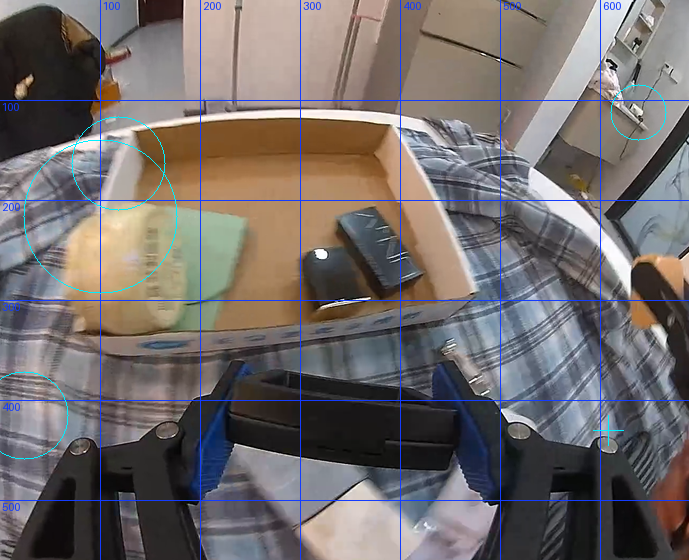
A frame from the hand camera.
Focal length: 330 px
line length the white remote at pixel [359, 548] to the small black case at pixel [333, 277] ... 15.2 cm
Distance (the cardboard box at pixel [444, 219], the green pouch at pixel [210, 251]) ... 16.6 cm
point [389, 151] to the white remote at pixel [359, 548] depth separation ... 16.9 cm
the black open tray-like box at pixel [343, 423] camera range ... 8.1 cm
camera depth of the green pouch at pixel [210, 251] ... 20.8 cm
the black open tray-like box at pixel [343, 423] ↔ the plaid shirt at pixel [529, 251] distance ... 29.0 cm
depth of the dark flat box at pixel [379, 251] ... 22.7 cm
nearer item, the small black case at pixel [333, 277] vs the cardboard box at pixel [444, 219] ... The small black case
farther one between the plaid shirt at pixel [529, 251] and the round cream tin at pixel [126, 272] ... The plaid shirt
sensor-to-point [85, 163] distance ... 22.2 cm
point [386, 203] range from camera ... 28.0 cm
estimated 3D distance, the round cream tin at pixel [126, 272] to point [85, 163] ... 20.7 cm
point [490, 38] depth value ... 89.7 cm
